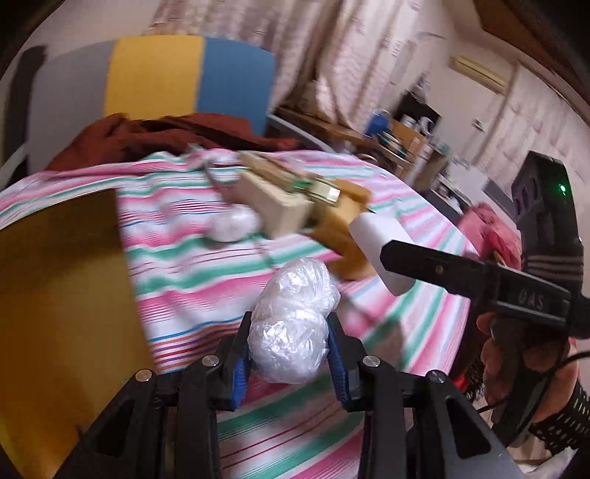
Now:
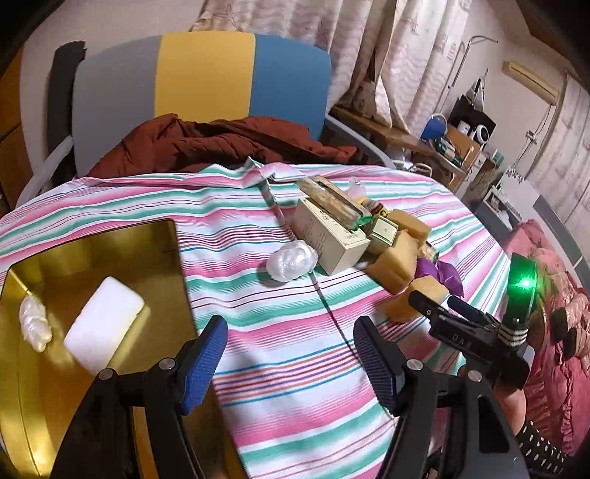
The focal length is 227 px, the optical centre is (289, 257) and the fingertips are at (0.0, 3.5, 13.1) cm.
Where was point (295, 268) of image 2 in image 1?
[238, 227]
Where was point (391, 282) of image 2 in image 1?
[339, 243]
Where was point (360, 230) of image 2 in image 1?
[300, 193]
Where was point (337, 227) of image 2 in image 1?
[277, 191]
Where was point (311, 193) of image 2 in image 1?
[248, 164]
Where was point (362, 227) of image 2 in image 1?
[301, 190]
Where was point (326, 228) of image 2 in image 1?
[266, 192]
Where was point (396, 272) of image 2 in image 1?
[343, 232]
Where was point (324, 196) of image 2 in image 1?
[261, 164]
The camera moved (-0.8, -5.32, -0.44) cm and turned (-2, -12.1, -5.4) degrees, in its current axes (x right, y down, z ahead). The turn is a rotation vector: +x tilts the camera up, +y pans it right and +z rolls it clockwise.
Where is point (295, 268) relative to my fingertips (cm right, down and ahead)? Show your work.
Same point in image 1: (238, 227)
Lens distortion: small
Corrected for the turn = (238, 227) rotated by (2, 12.1, 5.4) degrees = (290, 217)
Disparity in y = 217 - 268 = -51 px
Pixels from centre = 217 - 257 = -40 px
Depth = (focal length · move down - pixels from centre · move ahead) / disparity = (227 · (-5.32) - (-40) · (-0.44)) / (-51) = (-1207.64 - 17.6) / (-51) = -1225.24 / (-51) = 24.0 cm
Right of the camera = (x - centre x) · depth / focal length = (295 - 289) · 24.0 / 227 = 0.6 cm
Down from the camera = (y - centre y) · depth / focal length = (268 - 257) · 24.0 / 227 = 1.2 cm
Offset = (right, down, depth) - fingertips = (0.6, 1.2, 24.0) - (0.0, 3.5, 13.1) = (0.6, -2.3, 10.9) cm
Between the fingers? no
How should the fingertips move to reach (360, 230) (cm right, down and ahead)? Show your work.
Same point in image 1: (300, 193)
Lens distortion: small
Corrected for the turn = (300, 193) rotated by (2, 12.1, 5.4) degrees = (356, 186)
Disparity in y = 186 - 230 = -44 px
Pixels from centre = 186 - 257 = -71 px
Depth = (focal length · move down - pixels from centre · move ahead) / disparity = (227 · (-5.32) - (-71) · (-0.44)) / (-44) = (-1207.64 - 31.24) / (-44) = -1238.88 / (-44) = 28.2 cm
Right of the camera ≈ 9.1 cm
Down from the camera ≈ -3.4 cm
Offset = (right, down, depth) - fingertips = (9.1, -3.4, 28.2) - (0.0, 3.5, 13.1) = (9.1, -6.9, 15.1) cm
Between the fingers? no
